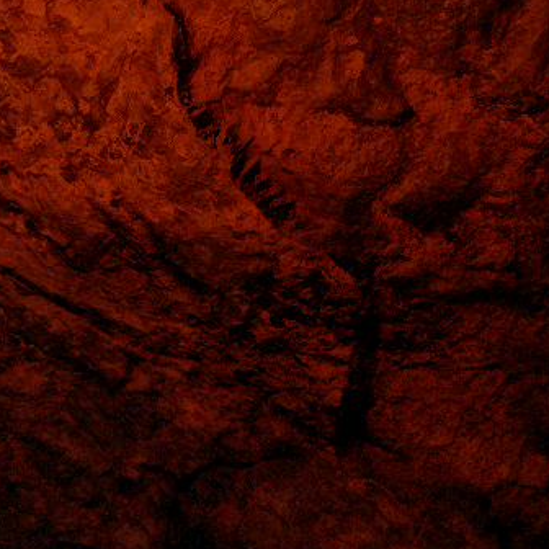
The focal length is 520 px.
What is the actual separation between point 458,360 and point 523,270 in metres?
0.29

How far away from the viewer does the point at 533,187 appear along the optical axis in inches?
48.8

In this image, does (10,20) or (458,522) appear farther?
(458,522)

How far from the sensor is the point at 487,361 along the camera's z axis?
1.40 metres

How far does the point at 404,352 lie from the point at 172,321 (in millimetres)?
681

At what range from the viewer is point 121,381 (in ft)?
5.96

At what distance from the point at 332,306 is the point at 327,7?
0.75 meters

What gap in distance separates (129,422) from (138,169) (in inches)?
37.1

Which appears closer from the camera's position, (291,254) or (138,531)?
(291,254)

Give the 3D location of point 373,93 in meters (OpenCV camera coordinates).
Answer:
(0.24, -0.43, 1.20)

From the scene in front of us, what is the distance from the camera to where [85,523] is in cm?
203

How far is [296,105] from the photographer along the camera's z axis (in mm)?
1214

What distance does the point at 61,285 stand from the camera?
1711 mm

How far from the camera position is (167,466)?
6.25ft

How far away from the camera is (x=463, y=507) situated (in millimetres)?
1549

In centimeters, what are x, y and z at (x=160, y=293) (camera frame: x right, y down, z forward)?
(-33, 5, 155)

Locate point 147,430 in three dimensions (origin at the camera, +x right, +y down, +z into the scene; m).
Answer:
(-0.43, 0.51, 1.87)

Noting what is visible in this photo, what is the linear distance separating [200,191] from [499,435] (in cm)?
102

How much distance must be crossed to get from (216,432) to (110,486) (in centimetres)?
51

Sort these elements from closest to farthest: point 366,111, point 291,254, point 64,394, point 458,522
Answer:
point 366,111 < point 291,254 < point 458,522 < point 64,394

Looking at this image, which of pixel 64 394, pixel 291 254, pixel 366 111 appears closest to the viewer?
pixel 366 111

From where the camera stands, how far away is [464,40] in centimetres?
115

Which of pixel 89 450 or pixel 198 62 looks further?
pixel 89 450
